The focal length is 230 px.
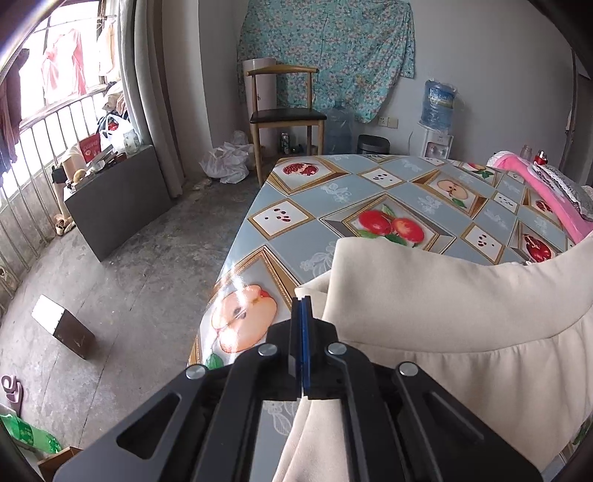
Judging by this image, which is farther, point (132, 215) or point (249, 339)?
point (132, 215)

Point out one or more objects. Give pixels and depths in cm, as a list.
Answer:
- dark seat [285, 111]: 118.4 cm

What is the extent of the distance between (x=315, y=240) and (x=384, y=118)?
177.7 cm

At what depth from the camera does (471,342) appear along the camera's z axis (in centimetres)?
12.0

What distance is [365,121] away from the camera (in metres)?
1.517

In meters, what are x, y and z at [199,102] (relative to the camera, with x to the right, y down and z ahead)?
(-0.602, -0.904, 1.095)

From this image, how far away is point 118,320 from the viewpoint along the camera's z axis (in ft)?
2.145

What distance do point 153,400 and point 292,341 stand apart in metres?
0.059

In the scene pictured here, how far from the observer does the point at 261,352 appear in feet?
0.255

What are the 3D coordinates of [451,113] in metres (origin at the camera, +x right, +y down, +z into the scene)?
(1.167, -1.027, 1.185)

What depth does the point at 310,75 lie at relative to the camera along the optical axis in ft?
3.640

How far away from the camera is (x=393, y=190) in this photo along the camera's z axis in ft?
1.104

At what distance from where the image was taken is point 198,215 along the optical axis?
43.60 inches

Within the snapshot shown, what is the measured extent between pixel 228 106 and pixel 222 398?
1703mm

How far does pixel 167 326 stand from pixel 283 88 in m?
1.726

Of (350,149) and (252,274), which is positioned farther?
(350,149)

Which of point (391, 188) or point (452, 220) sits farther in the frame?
point (391, 188)

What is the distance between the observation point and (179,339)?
631 millimetres
